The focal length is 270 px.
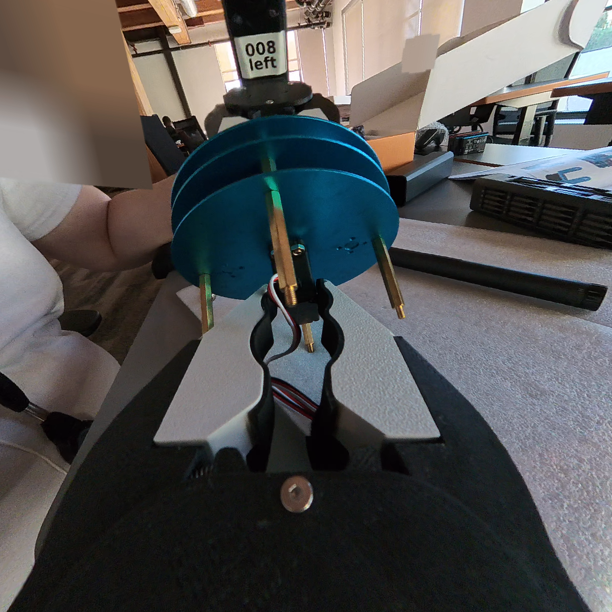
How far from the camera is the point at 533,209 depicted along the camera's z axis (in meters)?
0.279

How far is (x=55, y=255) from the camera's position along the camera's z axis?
330mm

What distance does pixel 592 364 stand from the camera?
14.3 centimetres

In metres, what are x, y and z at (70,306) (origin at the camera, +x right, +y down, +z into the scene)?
(-1.676, 0.007, 1.885)

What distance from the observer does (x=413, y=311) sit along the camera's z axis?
0.653 feet

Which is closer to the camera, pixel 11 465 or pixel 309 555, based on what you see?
pixel 309 555

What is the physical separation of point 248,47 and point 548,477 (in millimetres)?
319

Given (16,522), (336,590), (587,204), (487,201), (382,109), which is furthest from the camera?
(382,109)

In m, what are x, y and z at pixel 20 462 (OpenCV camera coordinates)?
(-0.187, 0.102, 0.172)

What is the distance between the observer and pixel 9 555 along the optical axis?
157mm

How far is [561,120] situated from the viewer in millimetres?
2967

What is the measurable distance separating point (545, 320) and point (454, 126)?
2.117m

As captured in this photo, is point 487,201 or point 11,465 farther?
point 487,201

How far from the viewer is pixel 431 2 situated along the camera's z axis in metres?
4.193

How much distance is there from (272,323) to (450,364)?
125 mm

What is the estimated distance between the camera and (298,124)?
0.331 ft

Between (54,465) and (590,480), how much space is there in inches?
11.82

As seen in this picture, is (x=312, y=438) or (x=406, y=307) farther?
(x=406, y=307)

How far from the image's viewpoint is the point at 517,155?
1.876ft

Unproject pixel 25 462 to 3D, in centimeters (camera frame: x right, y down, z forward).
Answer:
(-18.5, 10.3, 17.4)

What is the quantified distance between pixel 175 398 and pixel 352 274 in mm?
120

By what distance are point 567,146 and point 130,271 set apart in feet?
14.707

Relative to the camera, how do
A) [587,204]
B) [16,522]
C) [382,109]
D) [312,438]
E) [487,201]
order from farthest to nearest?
[382,109], [487,201], [587,204], [16,522], [312,438]
